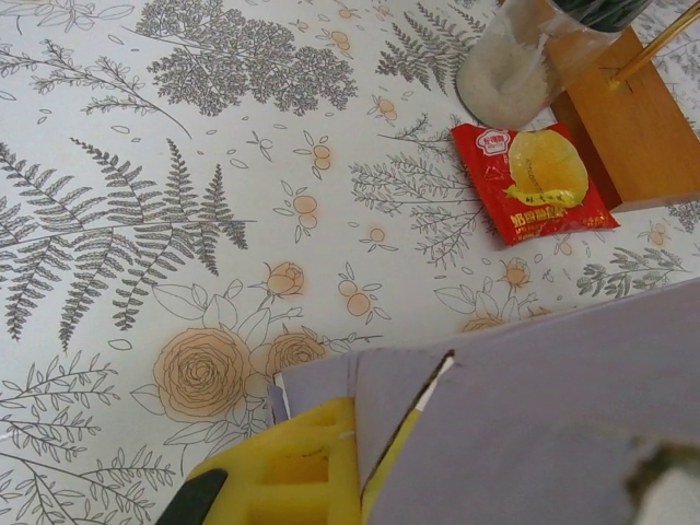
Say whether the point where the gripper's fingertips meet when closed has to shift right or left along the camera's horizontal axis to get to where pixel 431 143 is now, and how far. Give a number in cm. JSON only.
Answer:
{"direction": "right", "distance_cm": 4.9}

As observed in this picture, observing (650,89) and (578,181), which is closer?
(578,181)

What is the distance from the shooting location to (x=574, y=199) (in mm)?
273

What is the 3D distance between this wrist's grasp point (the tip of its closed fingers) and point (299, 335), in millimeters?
114

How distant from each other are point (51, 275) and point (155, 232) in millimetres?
46

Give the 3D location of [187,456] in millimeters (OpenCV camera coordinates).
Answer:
(-68, 79, 172)

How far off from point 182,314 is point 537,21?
24.1 centimetres

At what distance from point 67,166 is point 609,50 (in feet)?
1.314

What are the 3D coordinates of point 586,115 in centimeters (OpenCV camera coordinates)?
(17.1, -10.8, 30.9)

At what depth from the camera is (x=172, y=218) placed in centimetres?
20.6

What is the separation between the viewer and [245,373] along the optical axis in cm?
19.1

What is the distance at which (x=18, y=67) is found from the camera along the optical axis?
0.690ft

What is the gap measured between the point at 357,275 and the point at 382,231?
0.104 ft

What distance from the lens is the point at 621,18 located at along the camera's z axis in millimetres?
217

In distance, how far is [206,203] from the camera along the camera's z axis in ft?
0.703

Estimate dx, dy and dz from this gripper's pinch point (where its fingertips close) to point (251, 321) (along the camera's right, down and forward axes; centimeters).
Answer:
(-5.0, -0.7, 10.6)

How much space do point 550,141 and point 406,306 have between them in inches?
6.12

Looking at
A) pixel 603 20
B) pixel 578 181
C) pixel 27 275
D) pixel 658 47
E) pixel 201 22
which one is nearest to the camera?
pixel 27 275

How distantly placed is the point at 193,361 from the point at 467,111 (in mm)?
239

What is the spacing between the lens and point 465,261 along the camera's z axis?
24.9 cm

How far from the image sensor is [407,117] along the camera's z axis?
278mm

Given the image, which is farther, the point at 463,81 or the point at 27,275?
the point at 463,81

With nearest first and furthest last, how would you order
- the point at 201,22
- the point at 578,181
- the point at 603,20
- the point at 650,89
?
1. the point at 603,20
2. the point at 201,22
3. the point at 578,181
4. the point at 650,89

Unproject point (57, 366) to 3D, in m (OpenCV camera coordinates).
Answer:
(-0.119, 0.042, 0.170)

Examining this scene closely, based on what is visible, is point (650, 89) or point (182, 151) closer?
point (182, 151)

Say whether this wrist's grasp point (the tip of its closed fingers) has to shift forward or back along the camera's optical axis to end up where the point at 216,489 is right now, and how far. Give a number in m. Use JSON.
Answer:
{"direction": "back", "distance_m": 0.035}

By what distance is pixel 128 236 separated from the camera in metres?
0.197
